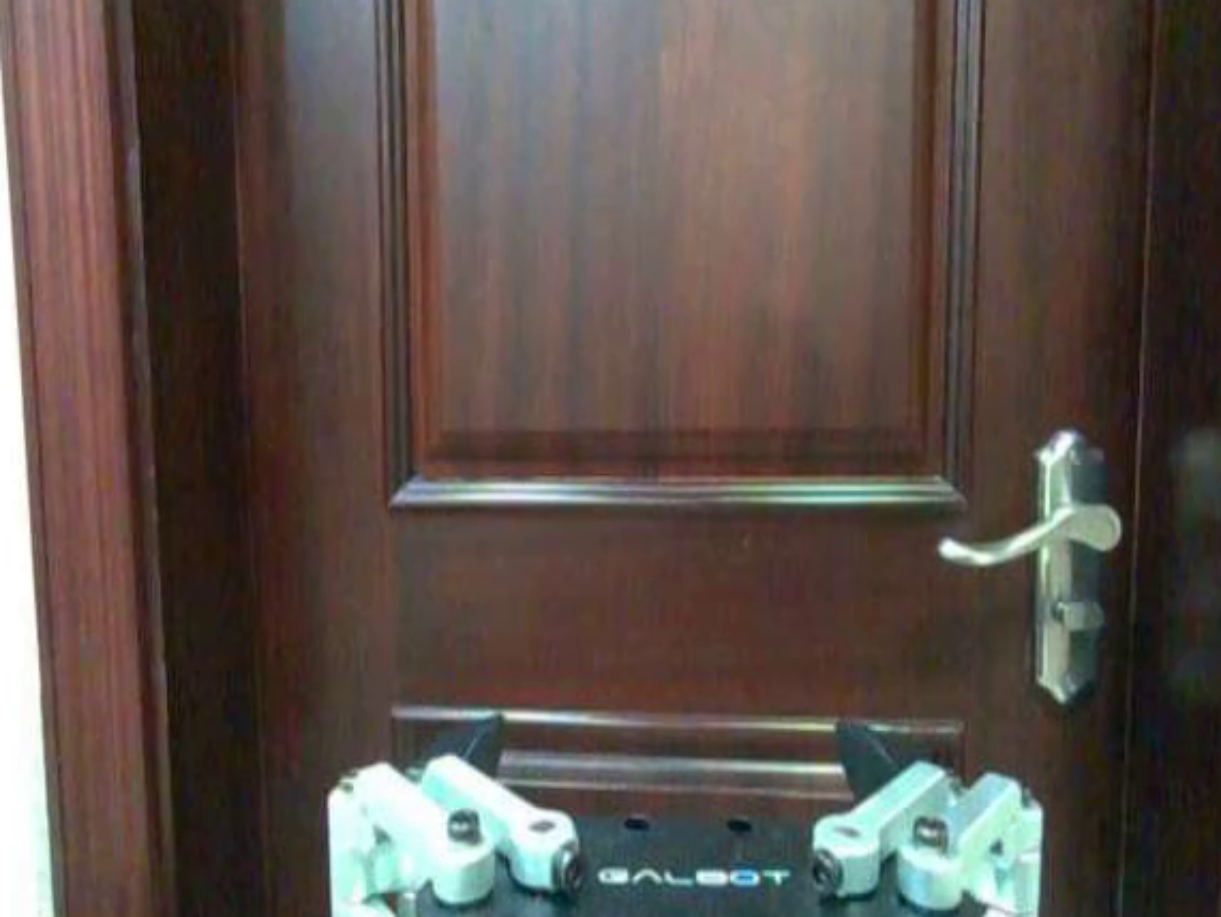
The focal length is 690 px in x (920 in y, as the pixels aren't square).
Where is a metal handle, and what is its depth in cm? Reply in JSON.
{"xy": [1091, 525], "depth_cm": 45.4}
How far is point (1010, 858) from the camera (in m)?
0.140
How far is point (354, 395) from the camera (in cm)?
54.7
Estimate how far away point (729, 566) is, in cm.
52.6
